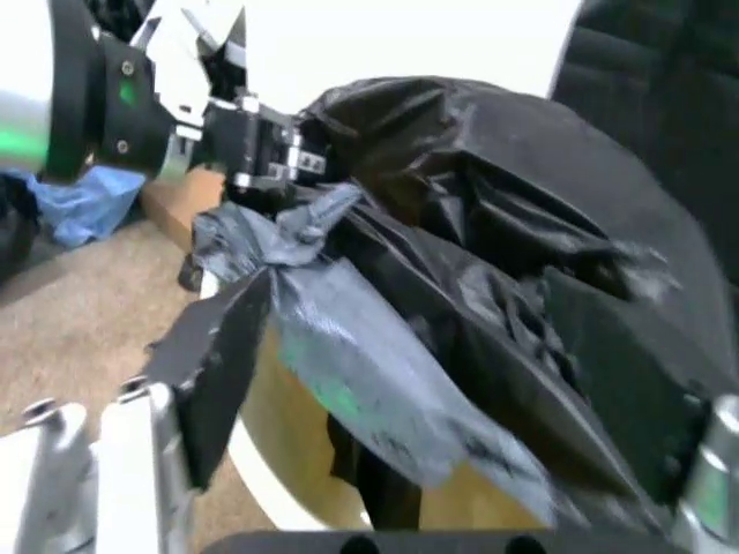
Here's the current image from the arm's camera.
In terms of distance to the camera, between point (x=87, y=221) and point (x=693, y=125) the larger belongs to point (x=87, y=221).
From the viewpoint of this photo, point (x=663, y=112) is 35.0 centimetres away.
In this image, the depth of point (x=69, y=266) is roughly 65.4 centimetres.
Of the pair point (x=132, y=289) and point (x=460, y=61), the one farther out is point (x=132, y=289).
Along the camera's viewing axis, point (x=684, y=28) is 32.2 centimetres out.
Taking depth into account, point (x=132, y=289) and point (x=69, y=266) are 11.7 centimetres apart.
